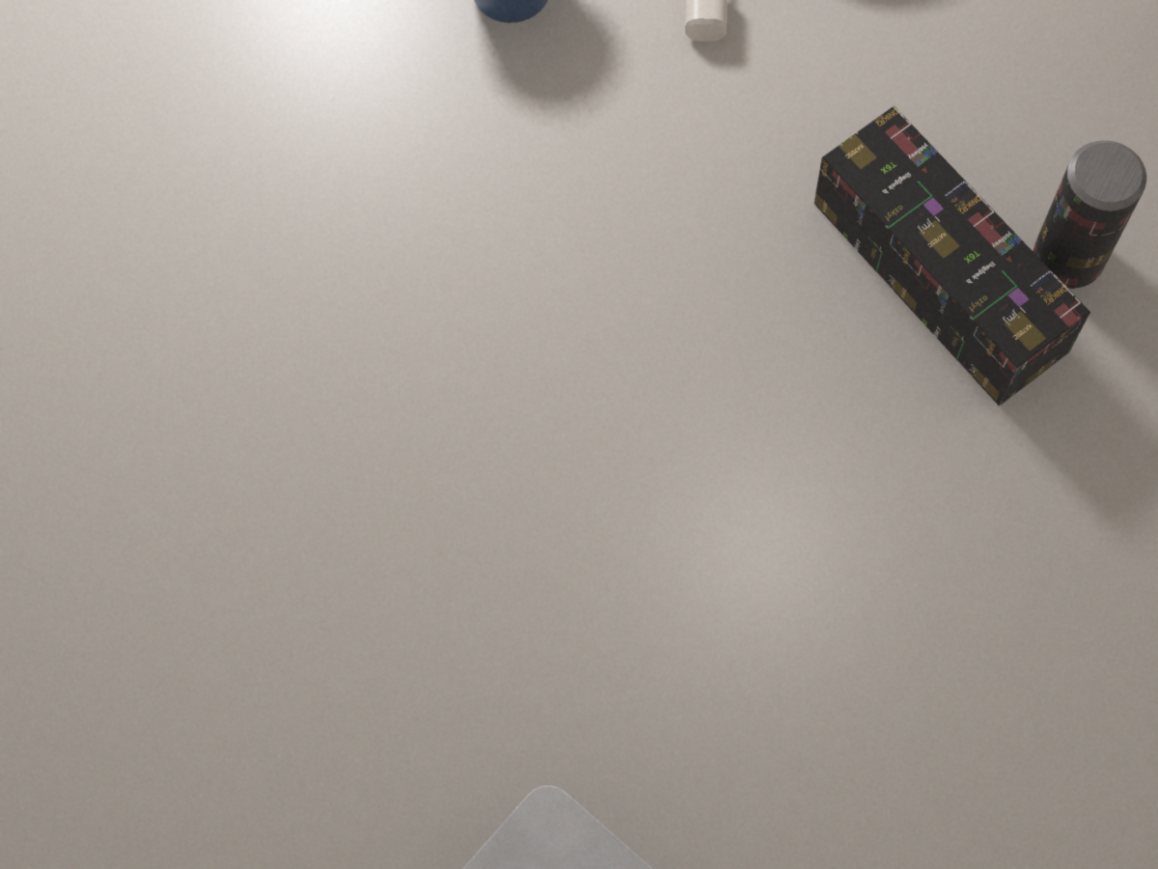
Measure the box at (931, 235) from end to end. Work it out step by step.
Actual span ≈ 21.7 cm
Opposite edges: (845, 141), (1051, 366)
Span in pixels = √((1051 − 845)² + (366 − 141)²) = 305 px
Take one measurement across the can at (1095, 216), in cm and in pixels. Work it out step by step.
Actual span ≈ 5.3 cm
Opposite edges: (1054, 195), (1123, 230)
Span in pixels = √((1123 − 1054)² + (230 − 195)²) = 77 px
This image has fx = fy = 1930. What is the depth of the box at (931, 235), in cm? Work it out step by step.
Distance = focal length × actual span / span in pixels = 1930 × 21.7 / 305 = 137.3 cm
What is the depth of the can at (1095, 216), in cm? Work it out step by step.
Distance = focal length × actual span / span in pixels = 1930 × 5.3 / 77 = 132.8 cm
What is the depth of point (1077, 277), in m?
1.394
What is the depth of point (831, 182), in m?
1.393
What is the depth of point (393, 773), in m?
1.310
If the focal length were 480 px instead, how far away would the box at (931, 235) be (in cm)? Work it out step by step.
Distance = focal length × actual span / span in pixels = 480 × 21.7 / 305 = 34.2 cm
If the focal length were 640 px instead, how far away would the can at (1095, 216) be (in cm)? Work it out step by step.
Distance = focal length × actual span / span in pixels = 640 × 5.3 / 77 = 44.1 cm
